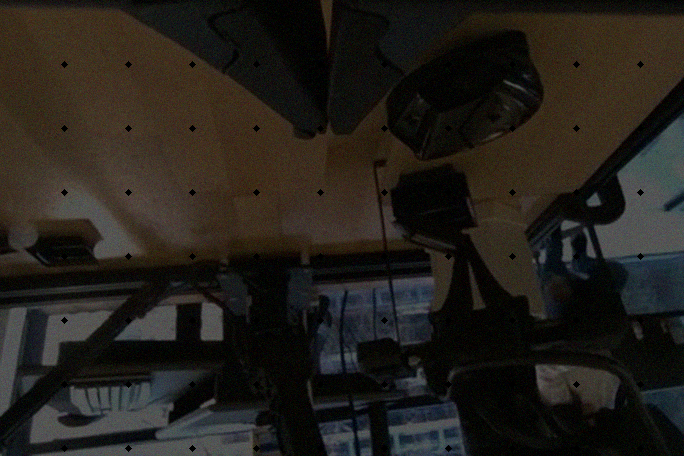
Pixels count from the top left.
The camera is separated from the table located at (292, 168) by 49.2 cm.
